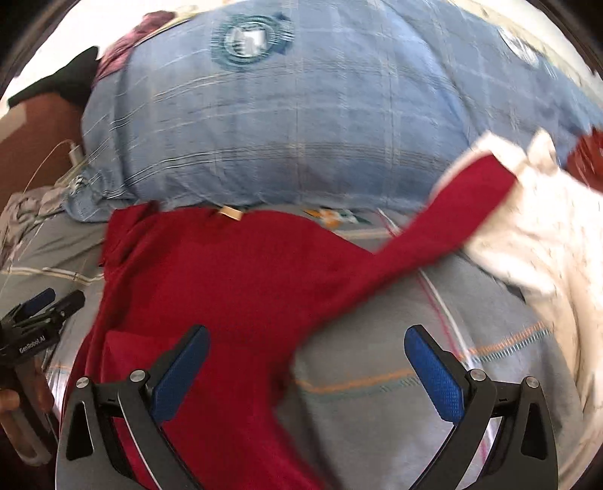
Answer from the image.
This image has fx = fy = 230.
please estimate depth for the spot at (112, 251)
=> 0.336 m.
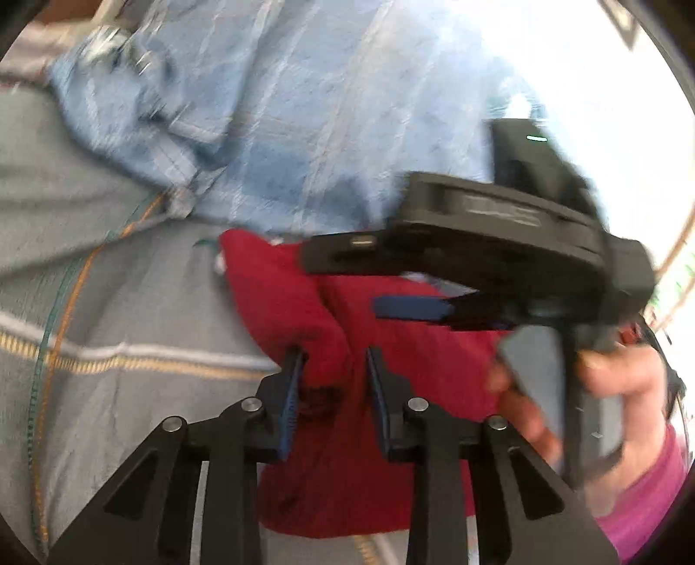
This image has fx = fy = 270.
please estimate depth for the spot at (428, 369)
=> 0.195 m.
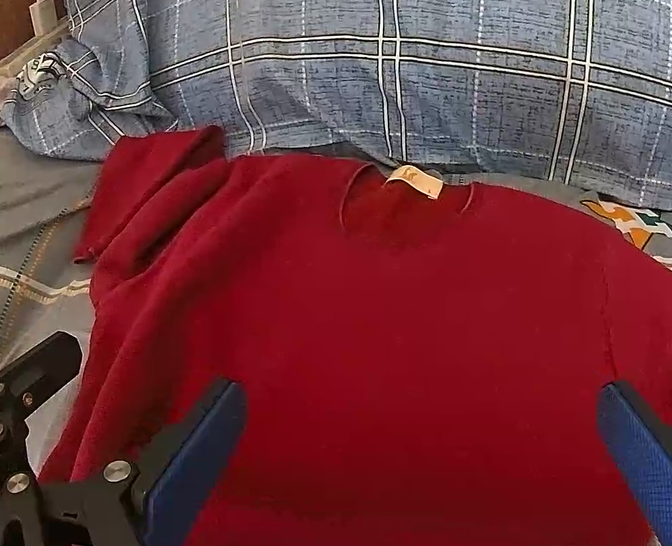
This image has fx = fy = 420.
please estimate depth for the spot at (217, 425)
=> 0.098 m.
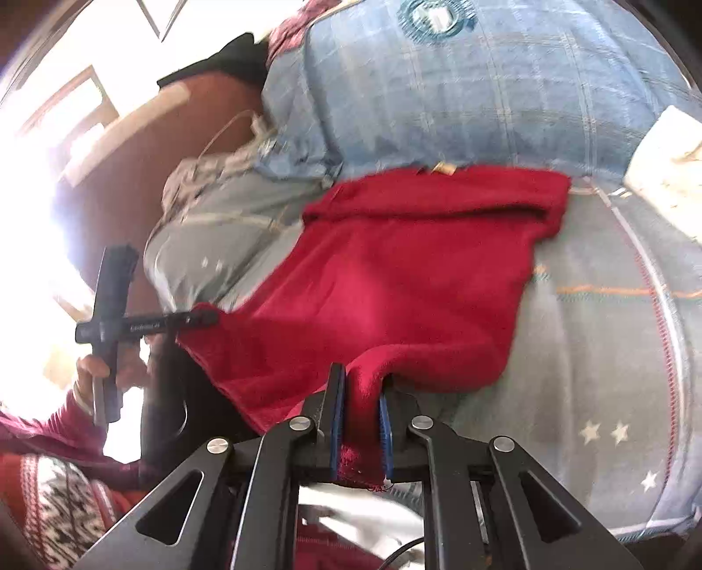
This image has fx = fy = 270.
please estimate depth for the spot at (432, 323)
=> 0.209 m.
